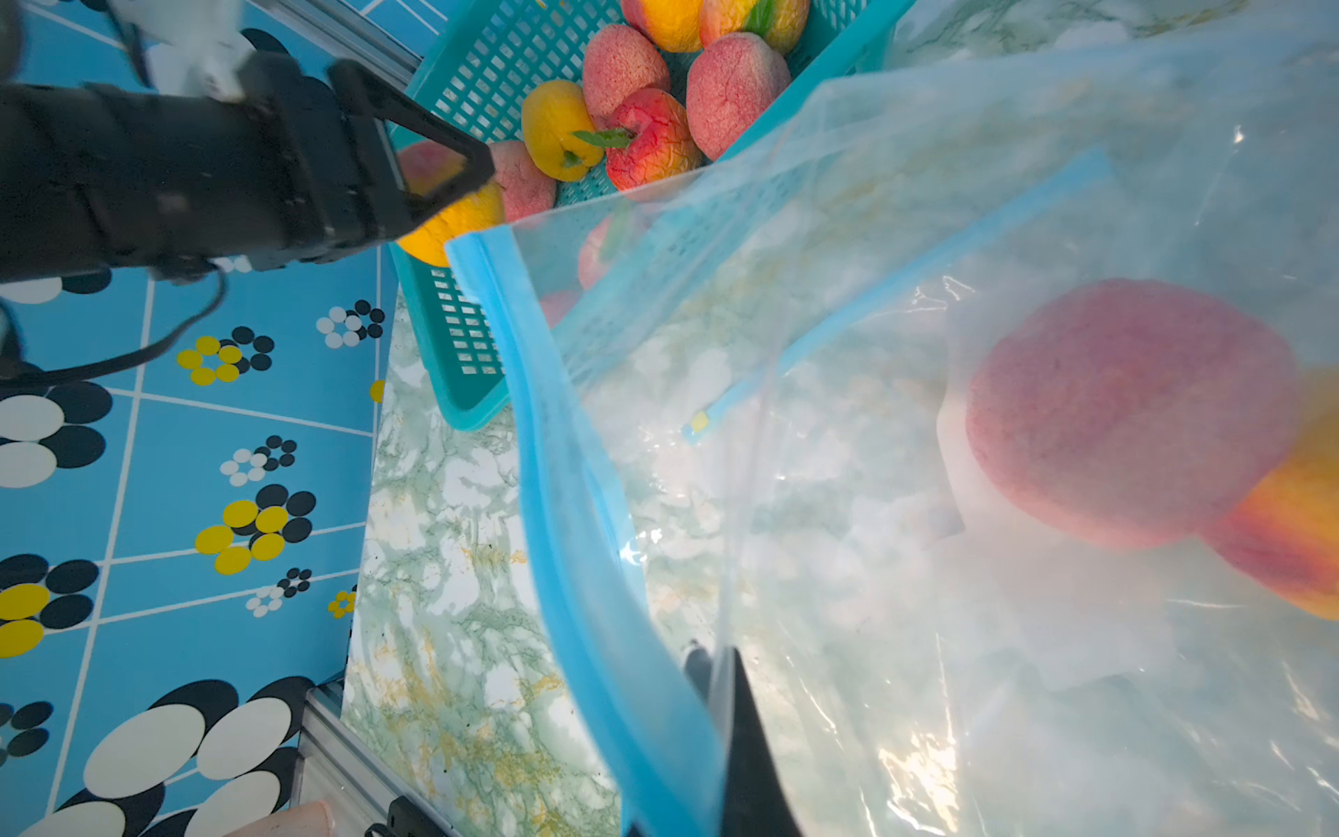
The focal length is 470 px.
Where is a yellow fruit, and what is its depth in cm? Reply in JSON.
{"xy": [555, 114], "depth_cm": 35.3}
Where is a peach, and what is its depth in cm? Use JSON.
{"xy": [736, 74], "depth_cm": 26.2}
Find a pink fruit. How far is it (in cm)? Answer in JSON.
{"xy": [527, 187], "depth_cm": 38.6}
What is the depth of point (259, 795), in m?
0.538
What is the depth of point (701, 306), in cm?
32.9
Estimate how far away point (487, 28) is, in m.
0.352
